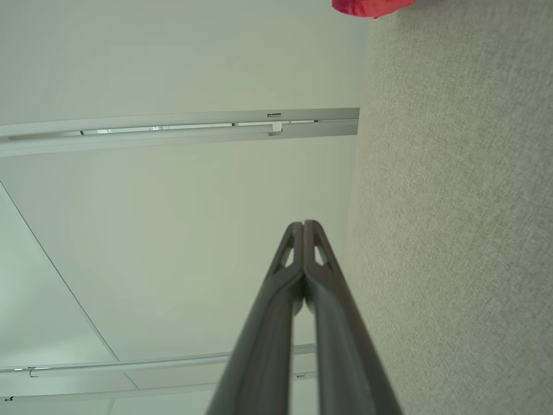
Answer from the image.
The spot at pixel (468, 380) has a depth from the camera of 18.7 centimeters.
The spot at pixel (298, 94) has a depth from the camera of 70.4 centimeters.
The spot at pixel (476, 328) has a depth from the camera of 17.6 centimeters.
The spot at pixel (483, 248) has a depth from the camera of 16.6 centimeters.
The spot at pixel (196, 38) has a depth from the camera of 62.4 centimeters.
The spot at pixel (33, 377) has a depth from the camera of 118.2 centimeters.
